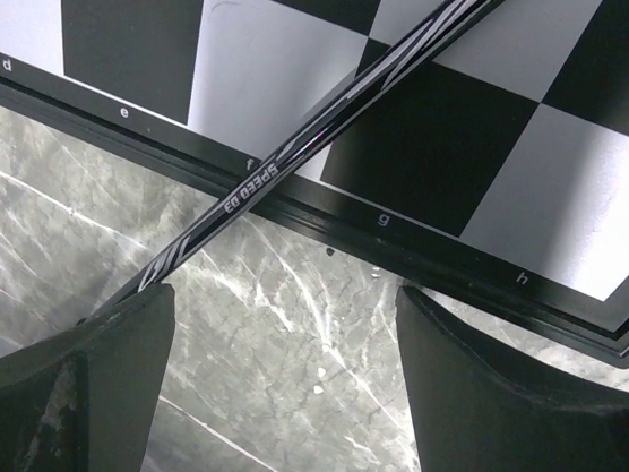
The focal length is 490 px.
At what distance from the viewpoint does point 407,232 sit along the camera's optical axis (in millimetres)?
119

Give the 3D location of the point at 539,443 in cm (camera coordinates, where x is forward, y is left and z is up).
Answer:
(6.0, -2.7, -2.5)

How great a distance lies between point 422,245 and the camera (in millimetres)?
120

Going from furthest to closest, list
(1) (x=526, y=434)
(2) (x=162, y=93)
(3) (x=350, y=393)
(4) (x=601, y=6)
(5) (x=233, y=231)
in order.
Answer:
(3) (x=350, y=393)
(5) (x=233, y=231)
(2) (x=162, y=93)
(4) (x=601, y=6)
(1) (x=526, y=434)

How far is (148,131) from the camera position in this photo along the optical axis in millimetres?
125

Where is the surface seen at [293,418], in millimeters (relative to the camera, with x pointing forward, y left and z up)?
(208, 9, -77)

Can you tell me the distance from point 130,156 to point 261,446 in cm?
15.7

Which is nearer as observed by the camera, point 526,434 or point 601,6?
point 526,434

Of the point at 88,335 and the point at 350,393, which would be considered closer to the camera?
the point at 88,335

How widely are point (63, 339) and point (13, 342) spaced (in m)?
0.183

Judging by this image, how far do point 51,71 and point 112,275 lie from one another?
91 millimetres

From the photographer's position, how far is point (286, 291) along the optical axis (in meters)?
0.170

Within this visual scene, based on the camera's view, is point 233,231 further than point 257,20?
Yes

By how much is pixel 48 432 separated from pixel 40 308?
0.168 m

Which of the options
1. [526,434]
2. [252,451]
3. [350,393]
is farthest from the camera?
[252,451]

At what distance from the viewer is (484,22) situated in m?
0.090

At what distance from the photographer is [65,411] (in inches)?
3.19

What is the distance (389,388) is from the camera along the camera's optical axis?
182 millimetres

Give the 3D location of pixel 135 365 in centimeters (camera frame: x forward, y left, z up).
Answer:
(11.5, 4.2, -3.0)

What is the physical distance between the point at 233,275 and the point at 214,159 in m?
0.060

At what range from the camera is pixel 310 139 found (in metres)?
0.109

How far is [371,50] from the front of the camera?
3.87 inches
